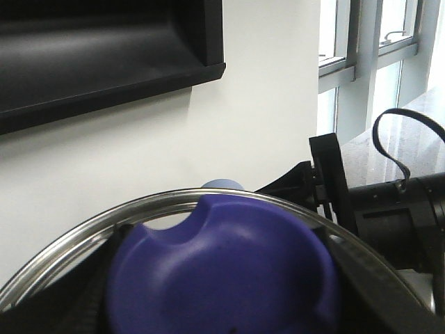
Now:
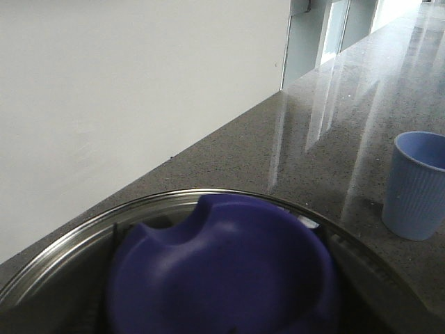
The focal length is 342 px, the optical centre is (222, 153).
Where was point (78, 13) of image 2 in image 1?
[155, 139]
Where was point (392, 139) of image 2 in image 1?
hidden
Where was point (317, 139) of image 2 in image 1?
hidden
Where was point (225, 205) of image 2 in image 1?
moved
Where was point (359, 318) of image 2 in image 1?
on the gripper
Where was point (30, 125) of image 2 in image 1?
hidden
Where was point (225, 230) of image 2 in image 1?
moved
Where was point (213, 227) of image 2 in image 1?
moved
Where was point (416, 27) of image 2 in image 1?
out of view
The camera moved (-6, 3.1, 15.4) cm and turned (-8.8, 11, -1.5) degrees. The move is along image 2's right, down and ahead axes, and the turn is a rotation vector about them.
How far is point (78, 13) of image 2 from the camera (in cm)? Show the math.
Match in image 1: (155, 139)
Lens distortion: small
Without the rotation = (155, 139) rotated by (8.8, -11, 1.5) degrees = (82, 80)
Shift in y = 80 − 13 = 67 px
Pixels from centre = 80 − 153 = -73 px
Depth = (focal length × move down − pixels from centre × move ahead) / shift = (342 × 3.1 − (-73) × 15.4) / 67 = (1060.2 − (-1124.2)) / 67 = 2184.4 / 67 = 32.6 cm
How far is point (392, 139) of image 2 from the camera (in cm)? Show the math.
Match in image 1: hidden, so can't triangulate
Depth by eye ≈ 60.5 cm
